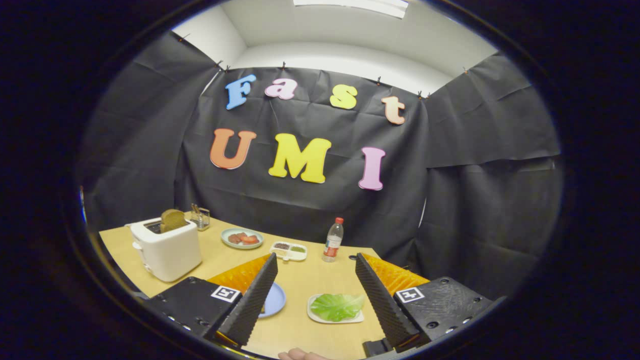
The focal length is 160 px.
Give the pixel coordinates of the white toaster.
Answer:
[165,248]

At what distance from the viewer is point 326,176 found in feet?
3.32

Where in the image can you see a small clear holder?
(200, 216)

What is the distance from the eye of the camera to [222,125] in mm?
961

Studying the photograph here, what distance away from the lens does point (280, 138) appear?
3.278 feet

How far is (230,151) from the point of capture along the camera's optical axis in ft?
3.15

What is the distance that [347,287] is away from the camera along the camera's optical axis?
0.43 metres

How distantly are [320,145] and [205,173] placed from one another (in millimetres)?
817

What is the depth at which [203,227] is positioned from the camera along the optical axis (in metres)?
0.63

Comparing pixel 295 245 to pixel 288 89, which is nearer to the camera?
pixel 295 245

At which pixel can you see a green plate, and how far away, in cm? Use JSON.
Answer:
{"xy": [241, 238], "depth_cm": 64.1}

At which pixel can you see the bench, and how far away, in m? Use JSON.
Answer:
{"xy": [318, 281], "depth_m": 0.461}

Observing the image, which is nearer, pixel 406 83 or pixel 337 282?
pixel 337 282

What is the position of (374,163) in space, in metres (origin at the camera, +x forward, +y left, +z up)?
(1.016, -0.351, 0.126)

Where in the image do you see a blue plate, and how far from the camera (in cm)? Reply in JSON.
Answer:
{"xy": [275, 300], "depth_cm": 29.7}

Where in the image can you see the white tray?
(339,321)

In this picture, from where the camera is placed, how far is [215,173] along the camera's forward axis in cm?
93.3

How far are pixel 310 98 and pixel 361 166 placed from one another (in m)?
0.65

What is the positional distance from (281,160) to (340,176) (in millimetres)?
383

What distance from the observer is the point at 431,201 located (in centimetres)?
89.0

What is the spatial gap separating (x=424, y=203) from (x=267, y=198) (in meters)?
1.04

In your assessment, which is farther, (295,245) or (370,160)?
(370,160)

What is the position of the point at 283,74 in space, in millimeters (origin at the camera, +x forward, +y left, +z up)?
(1013, 301, 970)
